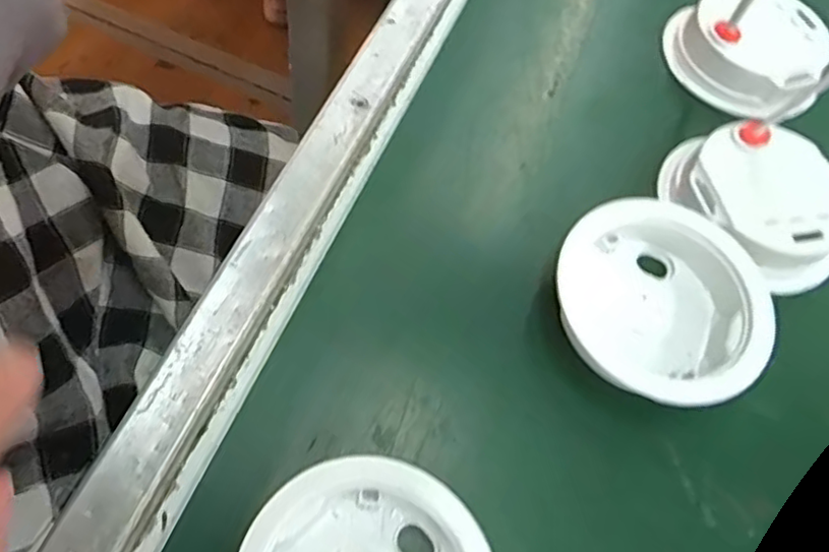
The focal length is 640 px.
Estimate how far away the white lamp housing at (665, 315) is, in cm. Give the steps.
Edge pixels: (557, 302), (774, 302)
Real size: about 7.9 cm
Size in pixels = 774 - 557 = 217 px
Distance from the camera = focal length * real size / size in pixels = 640 * 7.9 / 217 = 23.3 cm
